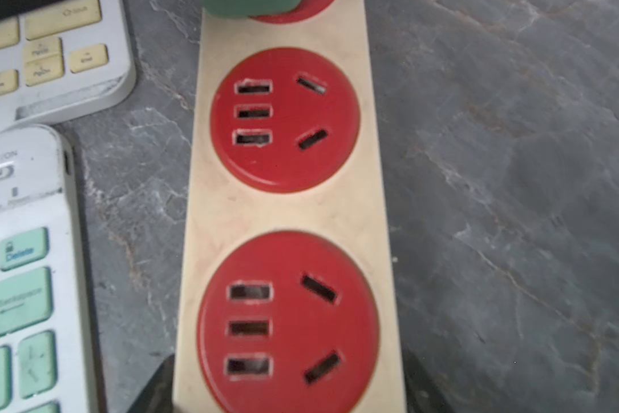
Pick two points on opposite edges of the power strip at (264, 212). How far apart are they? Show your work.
Real size ≈ 4.5 cm
Opposite edges: (187, 213), (385, 211)
Size in the image = √((385 - 187)² + (213 - 211)²) = 198 px
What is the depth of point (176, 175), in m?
0.13
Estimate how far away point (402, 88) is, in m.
0.14
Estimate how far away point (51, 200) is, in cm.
12.2
